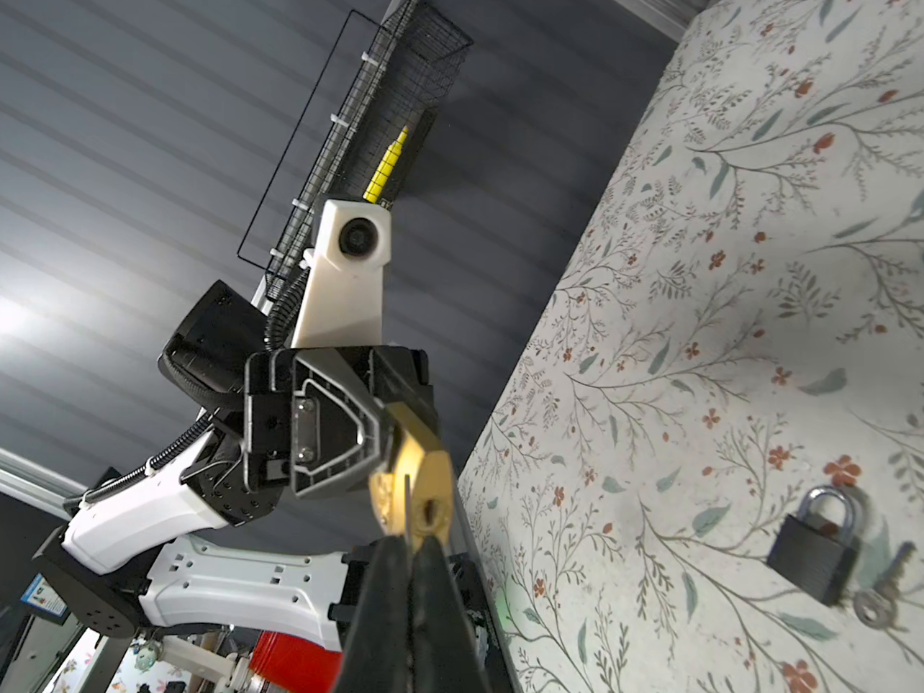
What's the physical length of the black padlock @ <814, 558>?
About 50 mm
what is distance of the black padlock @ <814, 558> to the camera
About 237 mm
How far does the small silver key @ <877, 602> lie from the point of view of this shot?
About 216 mm
